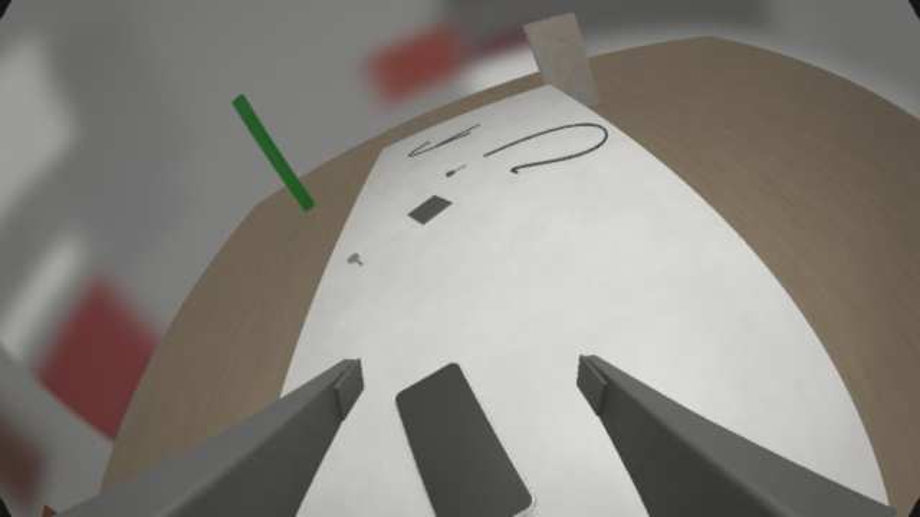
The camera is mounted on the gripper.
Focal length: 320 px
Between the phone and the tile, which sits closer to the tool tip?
The phone
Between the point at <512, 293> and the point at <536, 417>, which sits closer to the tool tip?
The point at <536, 417>
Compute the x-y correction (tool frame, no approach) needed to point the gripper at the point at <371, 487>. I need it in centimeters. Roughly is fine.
8 centimetres to the left, 16 centimetres down
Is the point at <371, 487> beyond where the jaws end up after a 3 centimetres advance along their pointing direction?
Yes
